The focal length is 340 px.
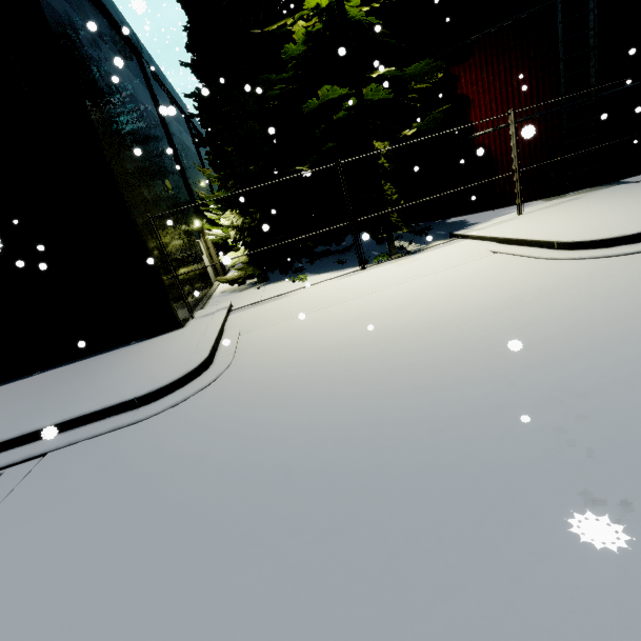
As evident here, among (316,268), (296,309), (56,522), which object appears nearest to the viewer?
(56,522)

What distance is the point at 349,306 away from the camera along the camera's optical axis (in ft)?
24.7

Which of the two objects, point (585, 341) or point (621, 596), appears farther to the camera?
point (585, 341)

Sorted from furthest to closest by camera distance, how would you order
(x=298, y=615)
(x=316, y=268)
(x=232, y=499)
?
(x=316, y=268) → (x=232, y=499) → (x=298, y=615)

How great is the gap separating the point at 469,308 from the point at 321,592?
15.2ft

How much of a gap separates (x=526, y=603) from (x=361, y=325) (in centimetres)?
466

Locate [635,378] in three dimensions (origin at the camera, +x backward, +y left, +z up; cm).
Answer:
(-315, -294, -54)

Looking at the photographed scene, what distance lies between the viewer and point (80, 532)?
3312 mm

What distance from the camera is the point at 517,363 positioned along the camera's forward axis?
12.6 feet

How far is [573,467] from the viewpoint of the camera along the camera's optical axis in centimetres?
249

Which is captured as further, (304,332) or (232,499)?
(304,332)

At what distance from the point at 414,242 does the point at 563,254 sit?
5.66 m

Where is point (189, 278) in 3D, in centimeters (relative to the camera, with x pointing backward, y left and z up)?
(-1182, 458, 148)

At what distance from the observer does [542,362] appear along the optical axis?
3.74 m

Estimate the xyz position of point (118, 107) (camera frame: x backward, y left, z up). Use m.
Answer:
(-10.00, 6.04, 6.35)

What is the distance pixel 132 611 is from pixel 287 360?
366 cm

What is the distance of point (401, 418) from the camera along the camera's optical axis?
3.54 meters

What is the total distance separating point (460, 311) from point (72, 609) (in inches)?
225

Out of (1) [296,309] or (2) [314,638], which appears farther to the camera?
(1) [296,309]

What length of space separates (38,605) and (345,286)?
744cm

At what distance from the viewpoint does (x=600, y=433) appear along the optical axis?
270 cm

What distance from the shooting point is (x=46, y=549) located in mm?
3212

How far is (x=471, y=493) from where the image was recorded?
8.30 feet
